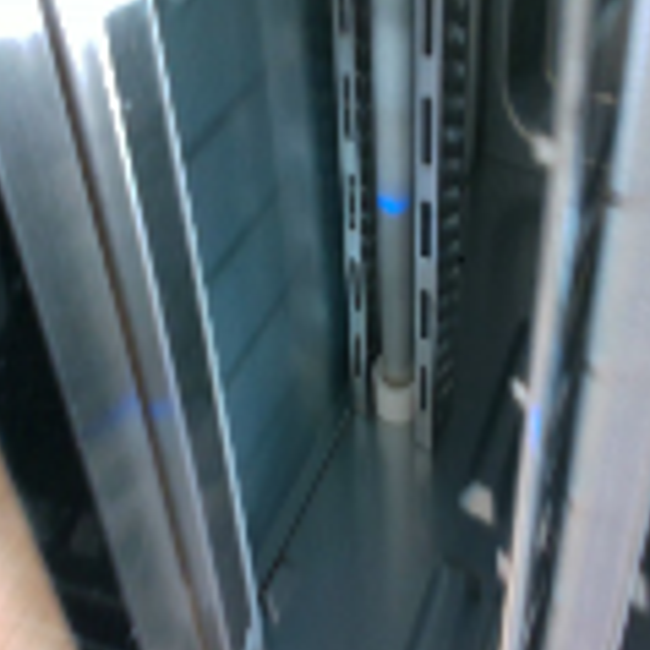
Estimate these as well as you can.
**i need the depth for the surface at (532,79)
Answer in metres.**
About 0.301m.

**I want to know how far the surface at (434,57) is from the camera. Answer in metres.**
About 0.172m.

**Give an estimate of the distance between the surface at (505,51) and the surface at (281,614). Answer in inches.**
About 8.0in.

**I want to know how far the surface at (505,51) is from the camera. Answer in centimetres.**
About 29.7cm.

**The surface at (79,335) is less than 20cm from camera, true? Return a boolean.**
True

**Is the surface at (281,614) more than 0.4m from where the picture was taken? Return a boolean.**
False

